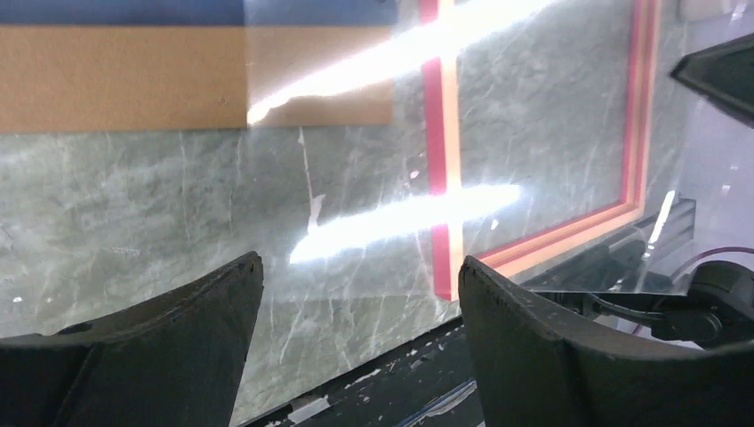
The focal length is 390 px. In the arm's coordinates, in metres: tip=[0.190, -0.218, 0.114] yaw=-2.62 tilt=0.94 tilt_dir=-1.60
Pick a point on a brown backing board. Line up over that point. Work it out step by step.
Brown backing board: at (92, 77)
Going straight down, the gripper lands at: (268, 226)
Offset right in the picture ≈ -0.082 m
Offset up in the picture ≈ 0.075 m
Picture right, in the arm's axes = (cos(yaw), sin(yaw)) = (cos(-2.62), sin(-2.62)) = (-0.867, -0.498)
Picture up, in the arm's axes = (-sin(yaw), cos(yaw)) = (0.498, -0.867)
Move = offset right × picture right + offset up × picture up = -0.082 × (-0.867, -0.498) + 0.075 × (0.498, -0.867) = (0.108, -0.024) m
Goal = tip + move = (0.190, -0.218) + (0.108, -0.024) = (0.298, -0.242) m
Length of the move = √(0.108² + (-0.024)²) = 0.111 m
Lined up to begin with (within 0.02 m)? 0.111 ≥ 0.02, so no
